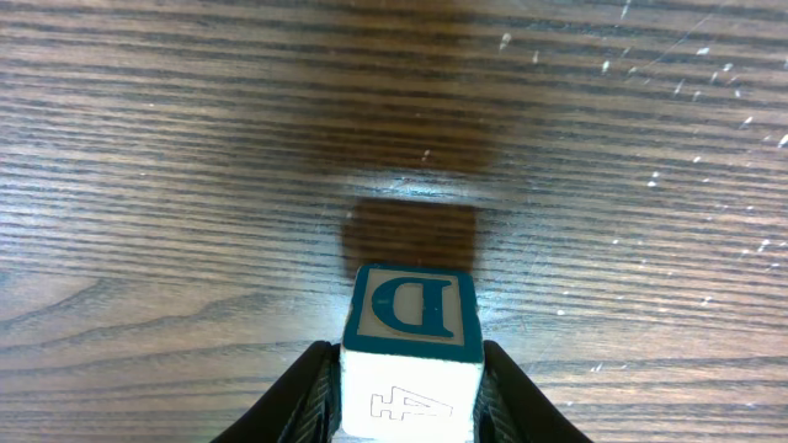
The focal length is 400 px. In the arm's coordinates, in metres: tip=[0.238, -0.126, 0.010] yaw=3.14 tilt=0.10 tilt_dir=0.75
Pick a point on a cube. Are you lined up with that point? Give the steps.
Cube: pixel (411, 355)
Going straight down, the gripper lands at: (392, 363)
Gap right in the picture ~ 0.005 m
Gap up in the picture ~ 0.014 m
Picture right, in the arm's axes = (cos(yaw), sin(yaw)) = (cos(3.14), sin(3.14)) = (-1.000, 0.002)
Picture up, in the arm's axes = (-sin(yaw), cos(yaw)) = (-0.002, -1.000)
Move = gap right * picture right + gap up * picture up = 0.005 * (-1.000, 0.002) + 0.014 * (-0.002, -1.000) = (-0.005, -0.014) m
Target = tip + move = (0.238, -0.126) + (-0.005, -0.014) = (0.233, -0.140) m
Distance to move = sqrt((-0.005)**2 + (-0.014)**2) = 0.015 m
Lined up (within 0.02 m)? 0.015 < 0.02, so yes
